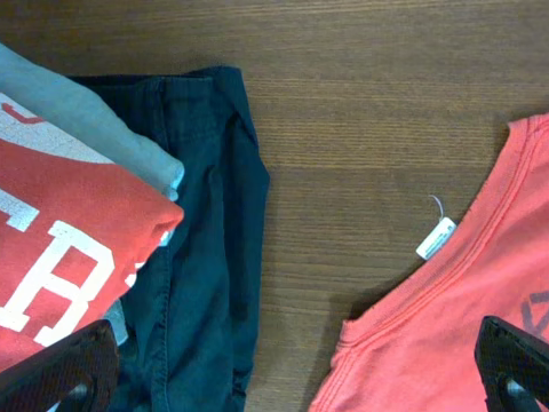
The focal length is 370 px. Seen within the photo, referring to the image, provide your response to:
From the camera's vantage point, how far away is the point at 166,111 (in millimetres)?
238

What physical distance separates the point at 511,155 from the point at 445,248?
0.080 meters

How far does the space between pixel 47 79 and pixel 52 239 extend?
107 mm

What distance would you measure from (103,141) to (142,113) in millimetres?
36

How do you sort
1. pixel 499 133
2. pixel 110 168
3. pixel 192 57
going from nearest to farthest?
pixel 110 168
pixel 499 133
pixel 192 57

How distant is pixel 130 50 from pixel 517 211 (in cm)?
31.2

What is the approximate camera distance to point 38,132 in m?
0.182

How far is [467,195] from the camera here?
0.838ft

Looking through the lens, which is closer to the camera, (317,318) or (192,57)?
(317,318)

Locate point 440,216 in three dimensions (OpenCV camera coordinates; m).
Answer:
(0.119, 0.008, 0.257)

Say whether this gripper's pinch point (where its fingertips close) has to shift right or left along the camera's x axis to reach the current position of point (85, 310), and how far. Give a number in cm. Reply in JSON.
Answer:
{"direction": "left", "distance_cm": 9.5}

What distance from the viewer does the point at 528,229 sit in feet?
0.796

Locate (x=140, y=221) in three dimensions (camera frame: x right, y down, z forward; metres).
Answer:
(-0.066, 0.008, 0.187)

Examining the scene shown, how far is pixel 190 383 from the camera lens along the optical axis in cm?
22.8

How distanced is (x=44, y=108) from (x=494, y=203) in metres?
0.287

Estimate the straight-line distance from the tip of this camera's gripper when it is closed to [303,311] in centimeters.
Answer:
17.5

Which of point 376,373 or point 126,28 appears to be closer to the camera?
point 376,373

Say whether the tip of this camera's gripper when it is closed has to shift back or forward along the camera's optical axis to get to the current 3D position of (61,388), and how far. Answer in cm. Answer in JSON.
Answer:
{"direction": "back", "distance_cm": 1.9}

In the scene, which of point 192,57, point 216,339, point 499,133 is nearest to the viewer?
point 216,339

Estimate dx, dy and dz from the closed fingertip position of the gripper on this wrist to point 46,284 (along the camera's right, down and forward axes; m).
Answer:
(-0.110, 0.002, 0.081)

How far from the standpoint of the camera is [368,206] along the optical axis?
0.265 m

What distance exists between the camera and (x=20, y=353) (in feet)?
0.574

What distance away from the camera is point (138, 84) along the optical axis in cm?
24.3

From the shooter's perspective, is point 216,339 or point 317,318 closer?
point 216,339

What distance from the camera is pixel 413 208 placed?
10.23 inches

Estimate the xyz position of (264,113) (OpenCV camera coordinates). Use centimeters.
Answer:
(-0.7, -6.9, 28.2)

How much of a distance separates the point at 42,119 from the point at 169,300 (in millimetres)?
121
